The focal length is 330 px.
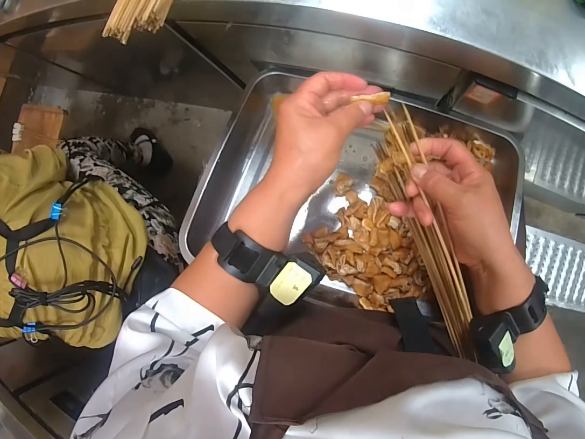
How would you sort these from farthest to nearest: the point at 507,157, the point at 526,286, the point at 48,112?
1. the point at 48,112
2. the point at 507,157
3. the point at 526,286

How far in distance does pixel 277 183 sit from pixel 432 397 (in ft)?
0.654

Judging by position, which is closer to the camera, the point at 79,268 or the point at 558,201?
the point at 79,268

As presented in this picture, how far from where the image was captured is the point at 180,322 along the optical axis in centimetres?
27.4

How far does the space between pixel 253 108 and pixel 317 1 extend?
0.217 metres

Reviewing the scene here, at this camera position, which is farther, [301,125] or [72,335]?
[72,335]

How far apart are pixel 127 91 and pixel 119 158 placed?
14.09 inches

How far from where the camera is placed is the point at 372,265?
37.0 centimetres

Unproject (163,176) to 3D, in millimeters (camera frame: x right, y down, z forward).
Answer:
(-462, -152, 1117)

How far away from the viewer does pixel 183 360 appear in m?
0.250

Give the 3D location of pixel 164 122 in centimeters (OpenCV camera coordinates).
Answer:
(-48.4, -35.6, 113.3)

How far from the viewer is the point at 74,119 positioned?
1.271 m

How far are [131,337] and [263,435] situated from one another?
0.545ft

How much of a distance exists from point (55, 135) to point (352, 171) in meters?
0.959

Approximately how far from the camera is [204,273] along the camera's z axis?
288 mm

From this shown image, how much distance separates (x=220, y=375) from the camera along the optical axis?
0.606 ft

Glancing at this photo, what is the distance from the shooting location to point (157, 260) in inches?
25.36

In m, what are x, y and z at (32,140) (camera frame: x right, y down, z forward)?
(-0.904, -0.262, 0.849)

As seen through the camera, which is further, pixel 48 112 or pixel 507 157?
pixel 48 112

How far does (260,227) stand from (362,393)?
158 millimetres

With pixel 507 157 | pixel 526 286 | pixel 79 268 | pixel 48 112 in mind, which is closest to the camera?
pixel 526 286

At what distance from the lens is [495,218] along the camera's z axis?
0.239 metres

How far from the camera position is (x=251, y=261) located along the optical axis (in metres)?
0.281
